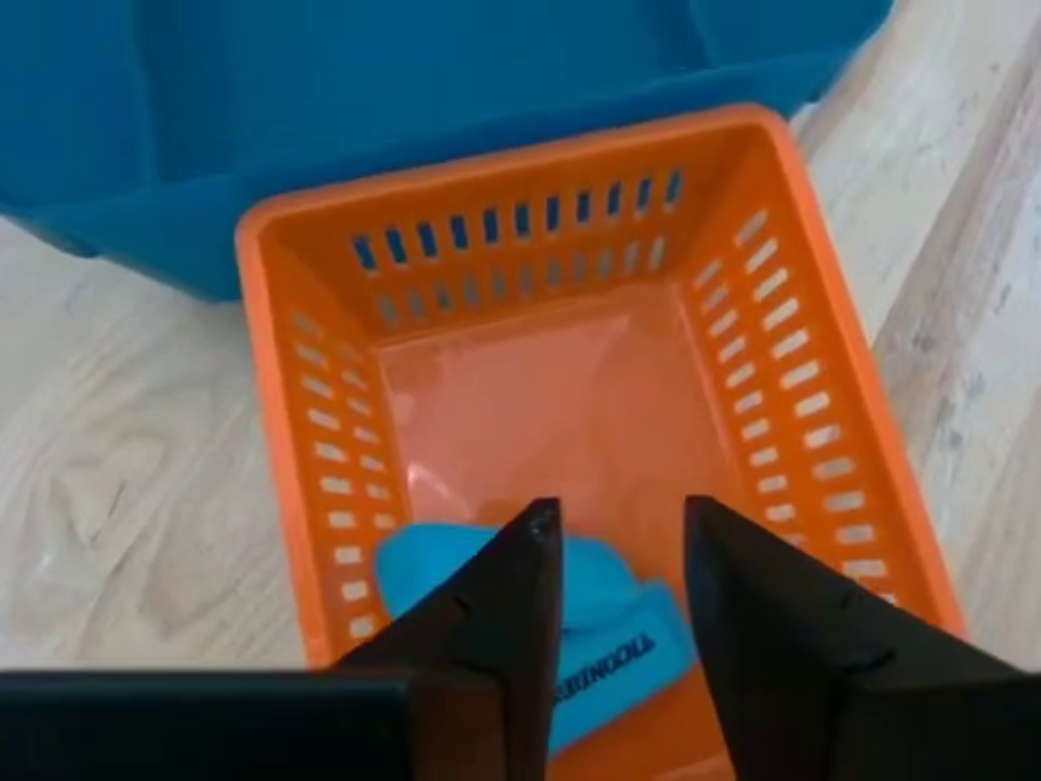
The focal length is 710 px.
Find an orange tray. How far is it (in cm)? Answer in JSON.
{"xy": [554, 313], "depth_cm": 19.2}
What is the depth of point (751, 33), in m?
0.19
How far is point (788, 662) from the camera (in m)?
0.07
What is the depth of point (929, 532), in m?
0.13
